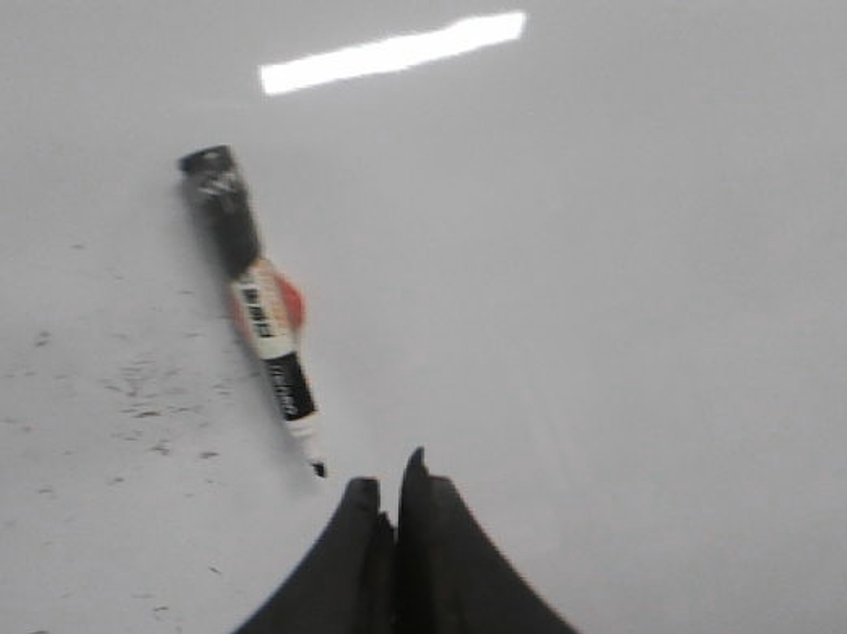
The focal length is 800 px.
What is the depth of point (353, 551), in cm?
9.8
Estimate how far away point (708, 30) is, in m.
0.346
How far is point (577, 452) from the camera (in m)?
0.389
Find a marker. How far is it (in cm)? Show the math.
Location: (264, 299)
Opposite edges: (210, 148), (325, 473)
Apparent size = sqrt((325 - 210)^2 + (473 - 148)^2) = 345 px
True size ≈ 14.2 cm
Depth = focal length * true size / apparent size = 800 * 14.2 / 345 = 32.9 cm
